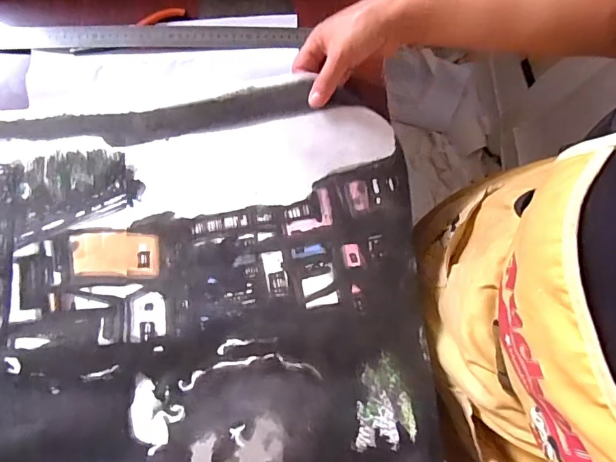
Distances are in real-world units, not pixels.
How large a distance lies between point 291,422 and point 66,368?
0.253 metres

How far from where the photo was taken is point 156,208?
0.512 meters

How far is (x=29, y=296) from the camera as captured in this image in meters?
0.488

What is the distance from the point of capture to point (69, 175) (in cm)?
51.5

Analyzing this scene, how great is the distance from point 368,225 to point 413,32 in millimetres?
206

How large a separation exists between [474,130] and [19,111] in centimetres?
119.4

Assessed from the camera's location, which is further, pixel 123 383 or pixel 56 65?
pixel 56 65

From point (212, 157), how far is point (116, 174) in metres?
0.118

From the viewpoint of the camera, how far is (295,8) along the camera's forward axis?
574 mm

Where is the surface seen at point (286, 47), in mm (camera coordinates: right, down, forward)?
(-29, -231, 548)

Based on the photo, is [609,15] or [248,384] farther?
[248,384]

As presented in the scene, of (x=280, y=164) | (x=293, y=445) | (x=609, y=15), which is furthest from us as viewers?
(x=280, y=164)

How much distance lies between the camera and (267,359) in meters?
0.482

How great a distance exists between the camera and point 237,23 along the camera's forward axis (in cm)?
56.1

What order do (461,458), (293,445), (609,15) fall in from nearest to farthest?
(609,15), (293,445), (461,458)

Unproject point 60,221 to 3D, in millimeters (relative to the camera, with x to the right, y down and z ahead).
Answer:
(-294, -11, 504)

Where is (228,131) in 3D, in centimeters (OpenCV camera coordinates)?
(-9.6, -11.8, 51.5)

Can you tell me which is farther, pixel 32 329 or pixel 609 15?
pixel 32 329

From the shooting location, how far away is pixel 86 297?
49.0 cm

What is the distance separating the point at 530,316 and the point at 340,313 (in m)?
0.236

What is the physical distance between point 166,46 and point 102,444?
47.1cm

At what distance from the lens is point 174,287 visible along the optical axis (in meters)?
0.495

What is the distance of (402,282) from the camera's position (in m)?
0.498
